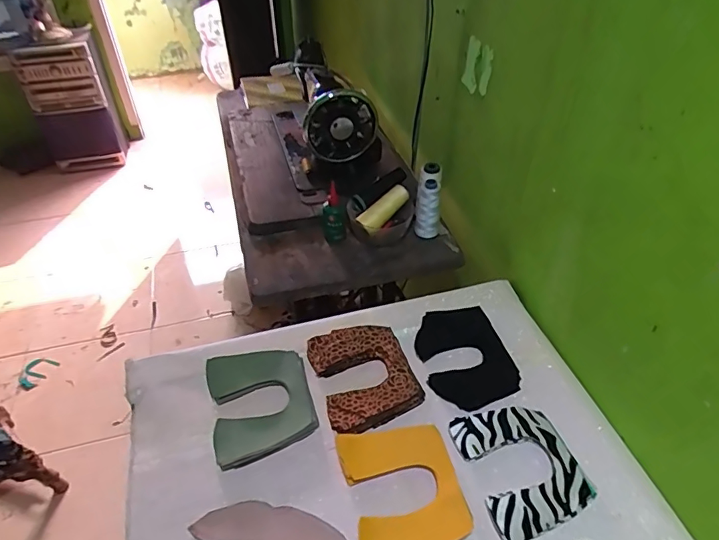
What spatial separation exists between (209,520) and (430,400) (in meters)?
0.314

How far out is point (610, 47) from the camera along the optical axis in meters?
0.553

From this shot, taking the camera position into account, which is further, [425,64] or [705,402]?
[425,64]

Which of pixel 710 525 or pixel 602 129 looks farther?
pixel 602 129

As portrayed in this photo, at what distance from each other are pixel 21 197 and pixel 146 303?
3.603 ft

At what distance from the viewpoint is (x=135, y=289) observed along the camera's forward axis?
6.676 ft

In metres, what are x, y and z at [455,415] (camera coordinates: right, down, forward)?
(0.127, 0.192, 0.665)

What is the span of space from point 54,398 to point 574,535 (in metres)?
1.621

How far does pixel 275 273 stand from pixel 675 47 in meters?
0.645

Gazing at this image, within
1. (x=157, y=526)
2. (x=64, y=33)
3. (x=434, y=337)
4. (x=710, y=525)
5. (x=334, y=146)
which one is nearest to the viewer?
(x=710, y=525)

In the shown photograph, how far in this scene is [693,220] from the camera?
1.602 ft

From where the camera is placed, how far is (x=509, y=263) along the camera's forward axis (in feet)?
2.796

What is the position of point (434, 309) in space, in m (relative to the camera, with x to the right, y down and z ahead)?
(0.118, 0.062, 0.789)

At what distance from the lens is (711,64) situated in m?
0.443

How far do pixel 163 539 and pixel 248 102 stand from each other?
3.860ft

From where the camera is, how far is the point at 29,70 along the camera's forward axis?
7.590 feet

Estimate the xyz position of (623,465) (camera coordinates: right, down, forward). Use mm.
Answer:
(335, 248, 636)

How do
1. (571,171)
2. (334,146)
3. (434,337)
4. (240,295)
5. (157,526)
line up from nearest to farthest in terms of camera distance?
(157,526) < (571,171) < (434,337) < (334,146) < (240,295)

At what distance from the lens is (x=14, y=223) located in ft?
7.919

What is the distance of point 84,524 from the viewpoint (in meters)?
1.356

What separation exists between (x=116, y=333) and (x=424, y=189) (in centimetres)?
136.7

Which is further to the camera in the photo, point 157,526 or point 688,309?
point 157,526

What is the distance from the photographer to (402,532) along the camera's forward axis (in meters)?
0.539
